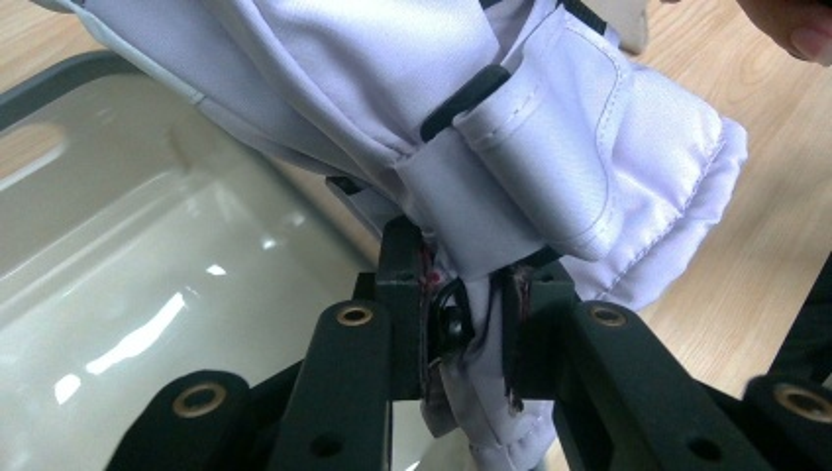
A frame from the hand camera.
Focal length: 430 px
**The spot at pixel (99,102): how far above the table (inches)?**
2.5

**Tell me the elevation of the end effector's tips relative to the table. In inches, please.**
5.7

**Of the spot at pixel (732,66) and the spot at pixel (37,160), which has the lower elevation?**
spot at pixel (732,66)

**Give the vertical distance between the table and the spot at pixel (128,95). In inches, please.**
2.5

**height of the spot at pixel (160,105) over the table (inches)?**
2.1

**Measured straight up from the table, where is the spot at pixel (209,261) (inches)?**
0.0

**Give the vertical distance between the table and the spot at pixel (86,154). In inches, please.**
1.6

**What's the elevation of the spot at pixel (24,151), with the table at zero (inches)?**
2.4

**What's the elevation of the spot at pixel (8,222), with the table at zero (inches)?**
1.2

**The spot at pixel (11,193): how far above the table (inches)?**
1.8

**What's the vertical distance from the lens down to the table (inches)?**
9.9

